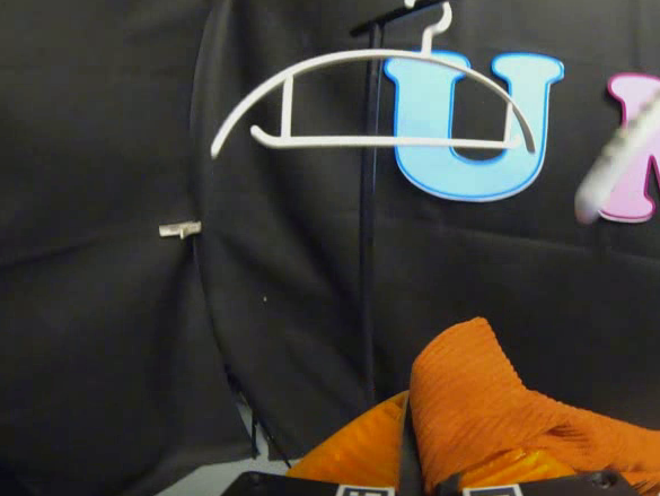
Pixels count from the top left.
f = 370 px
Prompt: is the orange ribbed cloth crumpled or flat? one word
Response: crumpled

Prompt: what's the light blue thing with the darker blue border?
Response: a letter U cutout

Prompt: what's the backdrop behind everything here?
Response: black fabric sheets

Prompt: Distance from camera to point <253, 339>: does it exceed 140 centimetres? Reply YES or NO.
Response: NO

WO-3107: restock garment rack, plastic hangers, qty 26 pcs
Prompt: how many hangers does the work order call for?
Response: 26 pcs

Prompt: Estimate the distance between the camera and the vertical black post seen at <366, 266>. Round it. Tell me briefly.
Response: Estimated at 48 centimetres.

